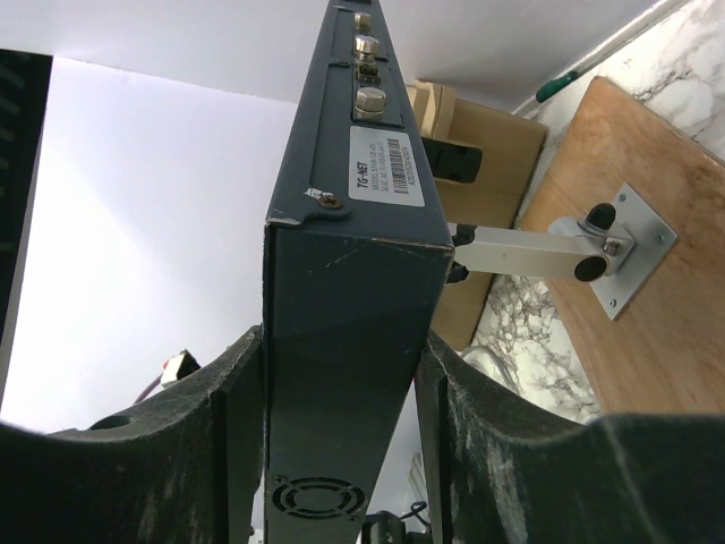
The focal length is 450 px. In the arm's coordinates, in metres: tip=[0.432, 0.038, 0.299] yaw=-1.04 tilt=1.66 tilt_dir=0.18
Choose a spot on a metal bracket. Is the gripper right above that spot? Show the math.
Metal bracket: pixel (615, 289)
Spot straight below the gripper: right of the picture
Offset right in the picture: about -0.066 m
Offset up in the picture: about 0.244 m
Picture right, in the arm's axes = (cos(yaw), sin(yaw)) = (cos(-1.04), sin(-1.04)) = (0.506, -0.862)
Picture up, in the arm's axes = (-sin(yaw), cos(yaw)) = (0.862, 0.506)
Move = offset right * picture right + offset up * picture up = -0.066 * (0.506, -0.862) + 0.244 * (0.862, 0.506) = (0.177, 0.180) m
Goal = tip + move = (0.432, 0.038) + (0.177, 0.180) = (0.609, 0.218) m
Length of the move = sqrt(0.177^2 + 0.180^2) = 0.252 m
Lined up (within 0.02 m)? 0.252 >= 0.02, so no
